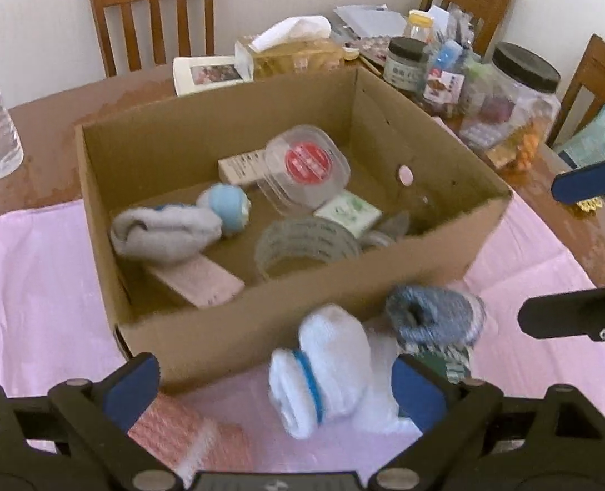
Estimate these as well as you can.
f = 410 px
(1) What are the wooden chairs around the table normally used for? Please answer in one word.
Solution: Sitting
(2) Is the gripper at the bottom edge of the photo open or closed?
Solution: It is open.
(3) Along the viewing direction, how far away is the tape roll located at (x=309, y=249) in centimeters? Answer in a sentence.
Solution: The depth is 35.8 cm.
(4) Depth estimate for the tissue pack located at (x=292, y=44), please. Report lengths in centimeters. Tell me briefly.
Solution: 50.7 cm from the camera.
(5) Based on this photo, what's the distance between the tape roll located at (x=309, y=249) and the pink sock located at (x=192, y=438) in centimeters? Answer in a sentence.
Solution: I'd say 19.0 cm.
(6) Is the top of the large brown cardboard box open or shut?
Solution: It is open.
